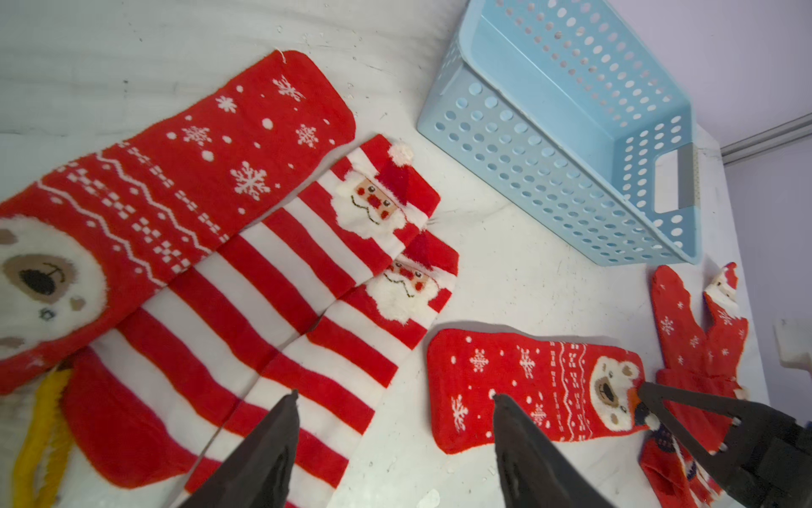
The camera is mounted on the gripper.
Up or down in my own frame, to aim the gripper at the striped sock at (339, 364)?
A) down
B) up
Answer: A) down
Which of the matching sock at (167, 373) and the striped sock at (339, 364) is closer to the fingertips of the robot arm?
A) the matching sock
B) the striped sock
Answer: B) the striped sock
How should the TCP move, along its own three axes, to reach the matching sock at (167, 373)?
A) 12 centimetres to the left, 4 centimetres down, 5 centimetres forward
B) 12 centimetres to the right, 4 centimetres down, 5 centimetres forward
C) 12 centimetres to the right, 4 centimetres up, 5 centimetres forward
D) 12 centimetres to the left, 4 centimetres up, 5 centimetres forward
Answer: A) 12 centimetres to the left, 4 centimetres down, 5 centimetres forward
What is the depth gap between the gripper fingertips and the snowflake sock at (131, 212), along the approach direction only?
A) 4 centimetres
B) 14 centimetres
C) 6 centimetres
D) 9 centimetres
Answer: D) 9 centimetres
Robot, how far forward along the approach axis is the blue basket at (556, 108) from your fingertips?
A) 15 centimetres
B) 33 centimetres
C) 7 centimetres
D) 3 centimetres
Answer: B) 33 centimetres
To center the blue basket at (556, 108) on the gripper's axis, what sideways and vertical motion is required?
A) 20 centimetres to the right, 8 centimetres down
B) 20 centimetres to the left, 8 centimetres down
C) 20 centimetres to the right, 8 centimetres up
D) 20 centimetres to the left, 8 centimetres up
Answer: C) 20 centimetres to the right, 8 centimetres up
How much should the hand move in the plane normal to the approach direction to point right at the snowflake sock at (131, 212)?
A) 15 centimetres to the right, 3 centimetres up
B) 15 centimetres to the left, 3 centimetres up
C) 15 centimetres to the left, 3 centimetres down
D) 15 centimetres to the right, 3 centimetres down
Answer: B) 15 centimetres to the left, 3 centimetres up
